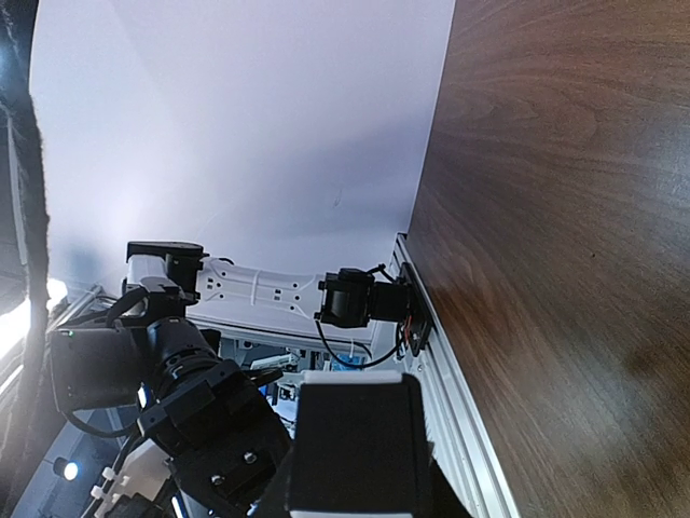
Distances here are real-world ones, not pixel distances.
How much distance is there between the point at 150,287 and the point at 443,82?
54.9 centimetres

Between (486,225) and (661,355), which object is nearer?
(661,355)

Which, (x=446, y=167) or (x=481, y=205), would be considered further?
(x=446, y=167)

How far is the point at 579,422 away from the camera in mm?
183

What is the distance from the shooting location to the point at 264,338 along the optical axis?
0.84 m

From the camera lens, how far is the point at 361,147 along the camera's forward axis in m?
0.68

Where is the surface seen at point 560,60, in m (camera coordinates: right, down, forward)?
(0.177, -0.165, 0.242)

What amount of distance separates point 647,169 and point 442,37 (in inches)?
22.51

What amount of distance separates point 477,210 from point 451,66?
29.8cm

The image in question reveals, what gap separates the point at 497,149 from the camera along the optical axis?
0.36m

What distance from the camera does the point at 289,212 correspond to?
2.400ft

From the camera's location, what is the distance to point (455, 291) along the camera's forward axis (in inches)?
16.91

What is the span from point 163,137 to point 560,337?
75.1 centimetres

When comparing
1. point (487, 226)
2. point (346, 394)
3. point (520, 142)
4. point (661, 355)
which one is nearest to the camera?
point (346, 394)

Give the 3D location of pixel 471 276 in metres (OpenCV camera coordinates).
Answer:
(0.135, 0.022, 0.391)

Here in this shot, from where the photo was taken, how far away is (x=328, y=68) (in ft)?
2.04

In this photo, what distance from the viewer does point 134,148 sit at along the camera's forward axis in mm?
664

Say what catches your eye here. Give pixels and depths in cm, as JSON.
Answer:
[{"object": "remote", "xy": [356, 442], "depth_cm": 5.5}]
